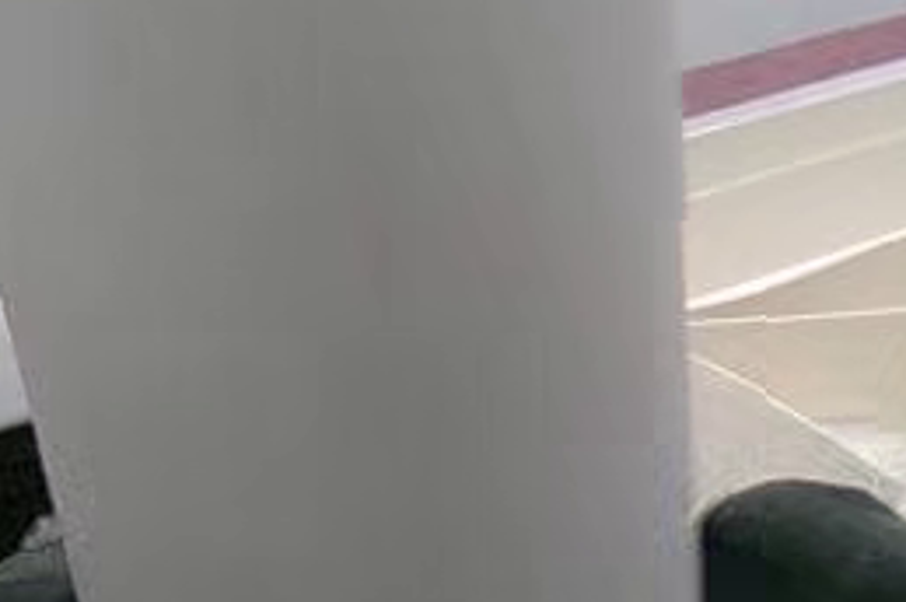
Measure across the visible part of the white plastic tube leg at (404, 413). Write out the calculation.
Actual size ≈ 3.3 cm
Opposite edges: (38, 428), (685, 402)
Size in the image = √((685 - 38)² + (428 - 402)²) = 648 px
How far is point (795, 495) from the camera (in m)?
0.092
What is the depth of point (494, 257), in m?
0.063
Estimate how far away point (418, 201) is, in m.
0.062
